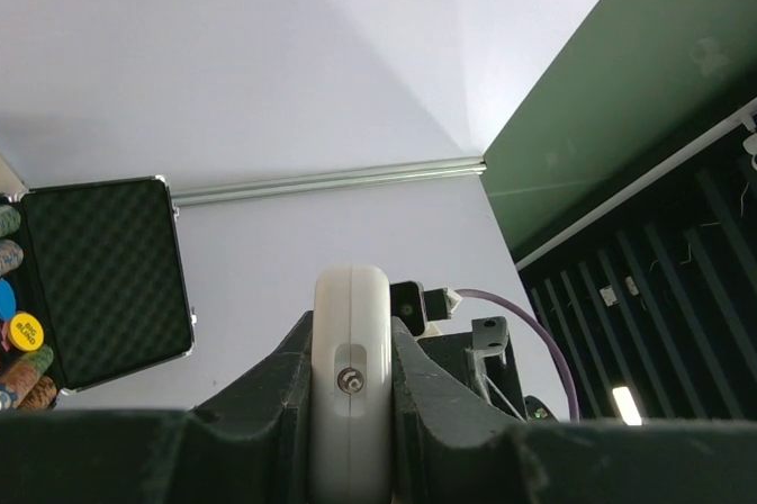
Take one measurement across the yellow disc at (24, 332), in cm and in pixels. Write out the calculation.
Physical size ≈ 4.8 cm
Opposite edges: (12, 320), (39, 347)
Size in the image = √((39 − 12)² + (347 − 320)²) = 38 px
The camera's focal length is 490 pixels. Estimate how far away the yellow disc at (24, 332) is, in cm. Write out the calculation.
Distance = focal length × physical size / size in the image = 490 × 4.8 / 38 = 61.9 cm
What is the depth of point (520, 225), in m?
2.615
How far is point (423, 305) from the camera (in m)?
0.359
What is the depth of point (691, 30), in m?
1.455
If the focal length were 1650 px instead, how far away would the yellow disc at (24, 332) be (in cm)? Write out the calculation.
Distance = focal length × physical size / size in the image = 1650 × 4.8 / 38 = 208.4 cm
